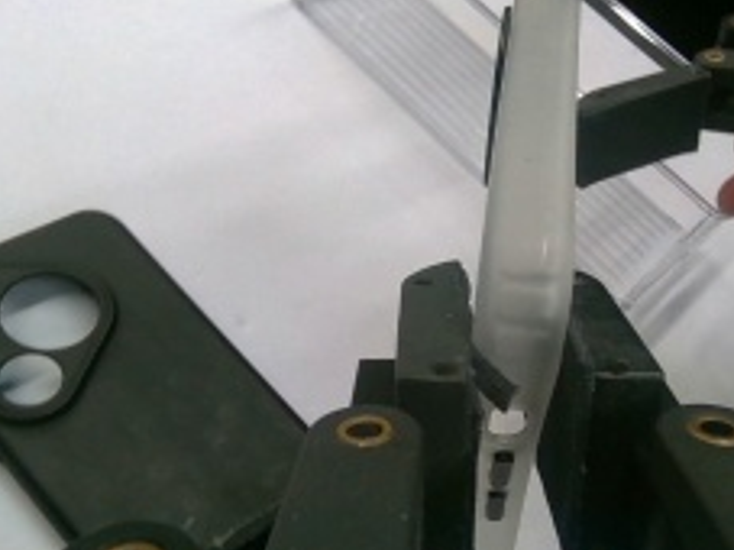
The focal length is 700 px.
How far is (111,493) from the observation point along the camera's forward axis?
0.673 feet

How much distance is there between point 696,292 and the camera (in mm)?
362

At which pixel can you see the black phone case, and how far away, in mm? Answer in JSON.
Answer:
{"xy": [85, 396], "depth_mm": 220}

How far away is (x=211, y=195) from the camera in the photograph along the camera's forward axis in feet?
0.979

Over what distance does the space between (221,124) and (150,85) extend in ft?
0.116

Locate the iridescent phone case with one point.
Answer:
(528, 250)

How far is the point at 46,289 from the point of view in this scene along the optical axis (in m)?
0.241

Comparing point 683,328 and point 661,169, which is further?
point 661,169

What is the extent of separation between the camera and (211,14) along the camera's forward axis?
0.370 m

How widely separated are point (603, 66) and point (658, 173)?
9.8 centimetres

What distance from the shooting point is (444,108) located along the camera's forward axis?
0.384 metres

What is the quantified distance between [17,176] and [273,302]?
0.344 ft

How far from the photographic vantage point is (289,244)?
296 mm

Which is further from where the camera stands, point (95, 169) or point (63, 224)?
point (95, 169)

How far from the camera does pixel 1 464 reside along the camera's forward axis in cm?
21.0

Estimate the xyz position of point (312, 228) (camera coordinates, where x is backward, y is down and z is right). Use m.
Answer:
(-0.305, -0.020, -0.023)

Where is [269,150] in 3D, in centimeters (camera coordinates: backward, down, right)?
(-32.5, -5.6, -4.3)

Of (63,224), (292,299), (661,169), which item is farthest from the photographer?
(661,169)

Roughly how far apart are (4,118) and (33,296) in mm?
91
